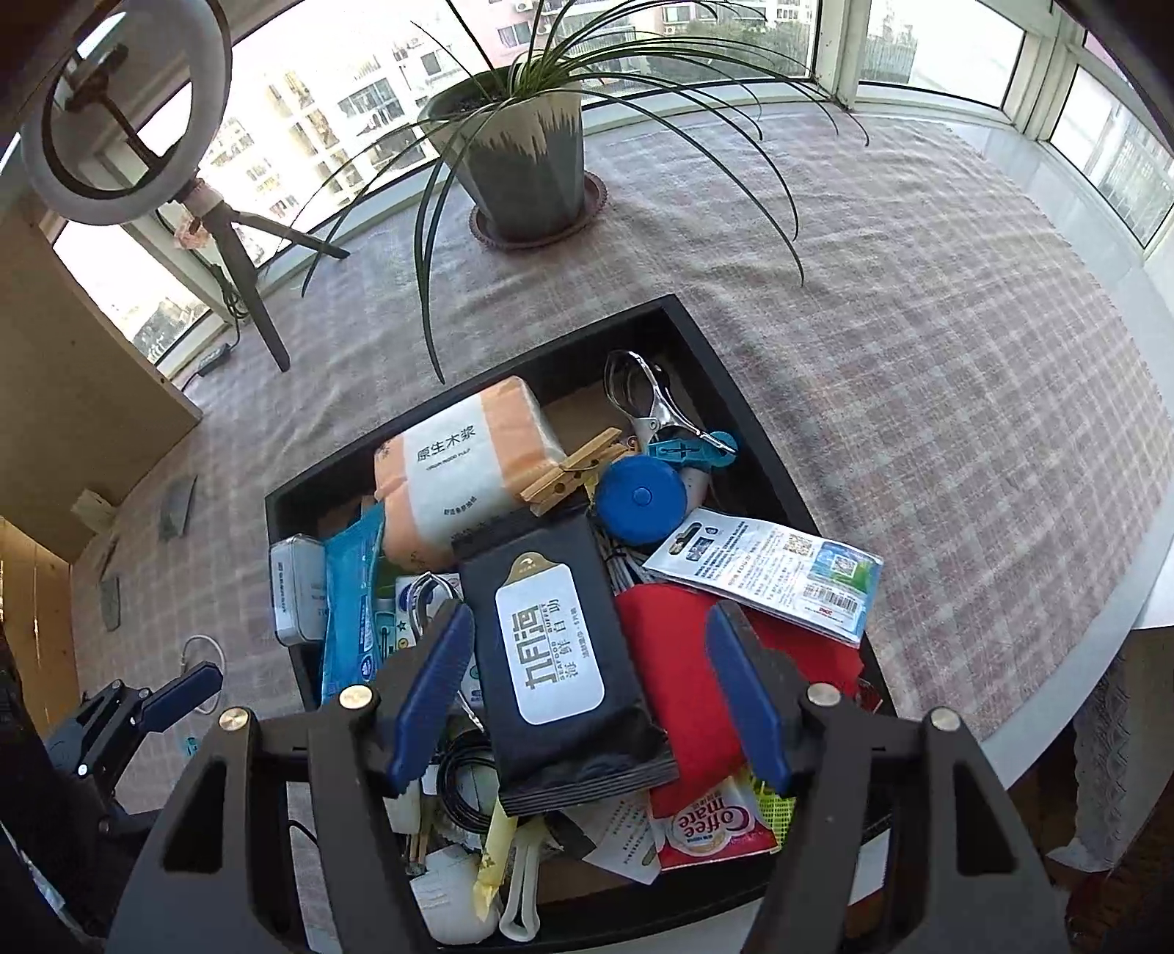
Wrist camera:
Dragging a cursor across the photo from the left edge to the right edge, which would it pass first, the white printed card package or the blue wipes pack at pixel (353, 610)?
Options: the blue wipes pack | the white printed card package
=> the blue wipes pack
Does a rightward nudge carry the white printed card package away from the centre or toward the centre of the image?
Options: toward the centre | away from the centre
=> away from the centre
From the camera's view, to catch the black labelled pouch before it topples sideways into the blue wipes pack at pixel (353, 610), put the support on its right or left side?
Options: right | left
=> left
